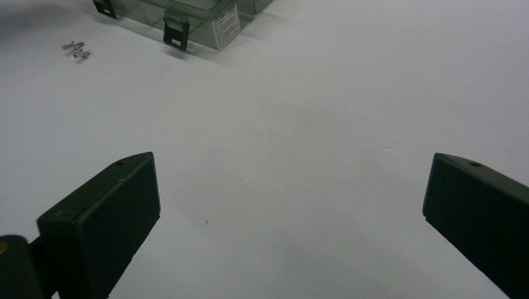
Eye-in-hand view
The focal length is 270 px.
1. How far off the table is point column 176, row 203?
Approximately 0.0 centimetres.
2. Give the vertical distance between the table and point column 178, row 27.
Approximately 2.5 centimetres.
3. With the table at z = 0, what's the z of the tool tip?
Approximately 6.7 centimetres.
